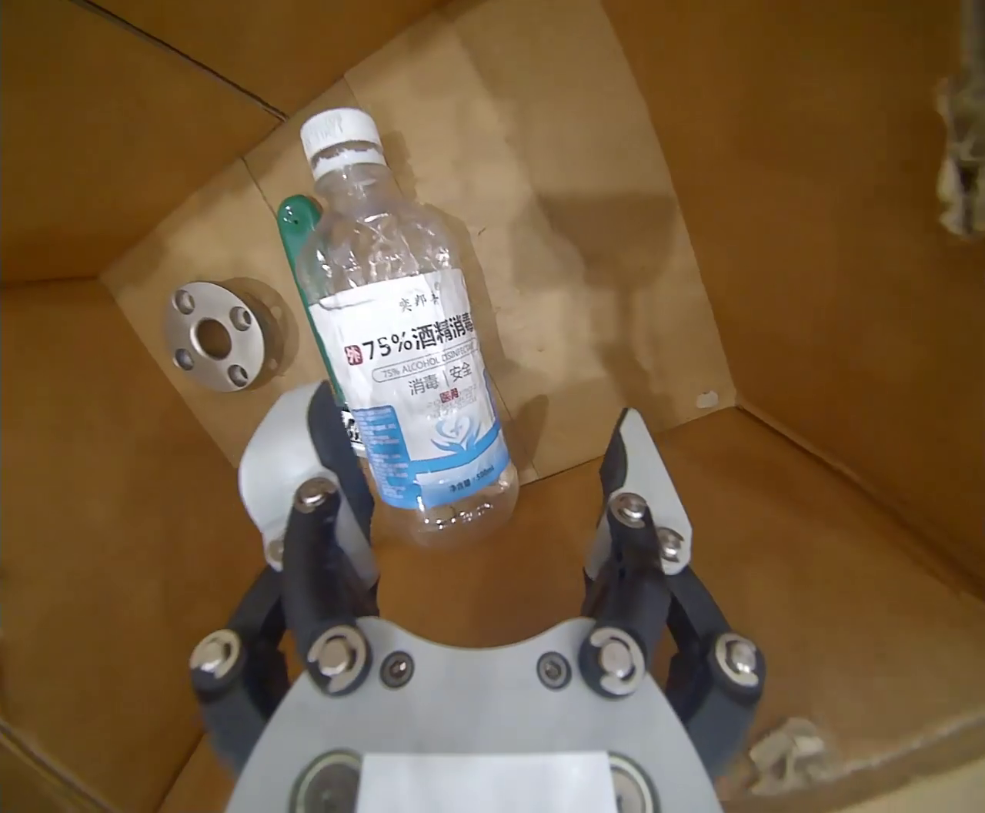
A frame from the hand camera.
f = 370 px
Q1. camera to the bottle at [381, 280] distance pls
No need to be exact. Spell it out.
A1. One hundred thirty-six millimetres

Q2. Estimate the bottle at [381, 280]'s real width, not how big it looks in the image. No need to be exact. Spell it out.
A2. Sixty-one millimetres

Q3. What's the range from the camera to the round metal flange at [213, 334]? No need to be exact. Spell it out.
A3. One hundred ninety-five millimetres

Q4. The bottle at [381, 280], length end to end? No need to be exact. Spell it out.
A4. One hundred eighty-six millimetres

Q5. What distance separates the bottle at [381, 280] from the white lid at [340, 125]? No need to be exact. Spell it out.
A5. Sixty-three millimetres

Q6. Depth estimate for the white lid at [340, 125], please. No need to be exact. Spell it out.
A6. One hundred thirty-six millimetres

